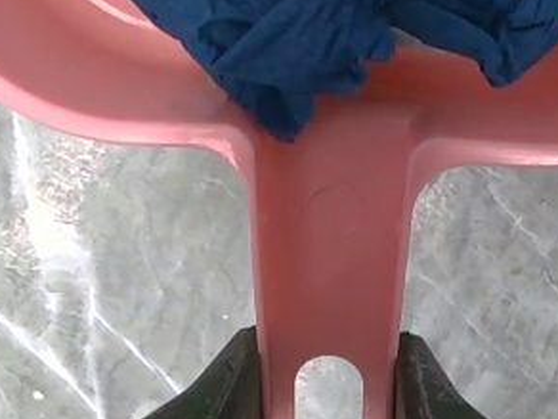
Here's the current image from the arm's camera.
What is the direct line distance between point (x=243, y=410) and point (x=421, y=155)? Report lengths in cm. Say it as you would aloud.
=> five centimetres
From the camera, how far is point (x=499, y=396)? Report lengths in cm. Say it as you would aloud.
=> twenty-one centimetres
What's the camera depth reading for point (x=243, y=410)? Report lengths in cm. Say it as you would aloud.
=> eleven centimetres
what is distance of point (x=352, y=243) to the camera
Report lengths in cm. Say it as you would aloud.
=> thirteen centimetres
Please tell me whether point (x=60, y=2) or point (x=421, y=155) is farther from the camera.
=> point (x=60, y=2)
